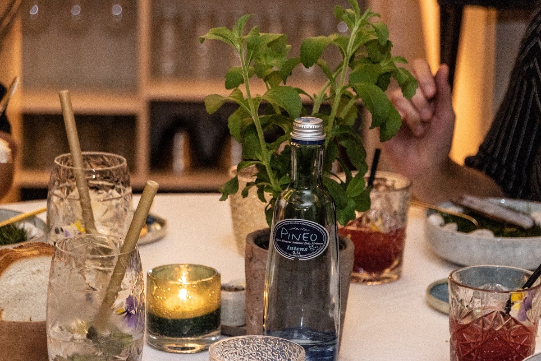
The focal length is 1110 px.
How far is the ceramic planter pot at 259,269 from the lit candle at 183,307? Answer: approximately 79 millimetres
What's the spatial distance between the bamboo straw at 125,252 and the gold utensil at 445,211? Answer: approximately 493 millimetres
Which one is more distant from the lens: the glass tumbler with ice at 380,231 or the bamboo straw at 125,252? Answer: the glass tumbler with ice
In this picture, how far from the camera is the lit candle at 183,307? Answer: approximately 985 millimetres
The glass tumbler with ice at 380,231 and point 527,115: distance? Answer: approximately 531 millimetres
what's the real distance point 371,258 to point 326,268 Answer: approximately 243 millimetres
